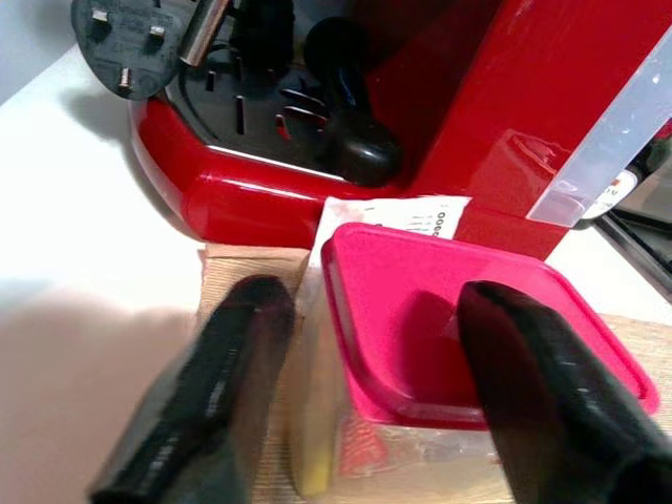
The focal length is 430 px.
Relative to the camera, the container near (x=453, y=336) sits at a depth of 110 millimetres.
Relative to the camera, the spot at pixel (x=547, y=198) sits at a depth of 233 millimetres.
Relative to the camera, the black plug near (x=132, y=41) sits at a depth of 193 millimetres.
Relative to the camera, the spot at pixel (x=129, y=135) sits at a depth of 255 millimetres.
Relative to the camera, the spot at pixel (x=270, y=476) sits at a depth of 129 millimetres.
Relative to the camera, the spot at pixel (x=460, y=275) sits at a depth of 132 millimetres.
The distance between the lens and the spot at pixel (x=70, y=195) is 204 millimetres.
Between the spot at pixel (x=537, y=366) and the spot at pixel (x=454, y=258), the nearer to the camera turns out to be the spot at pixel (x=537, y=366).
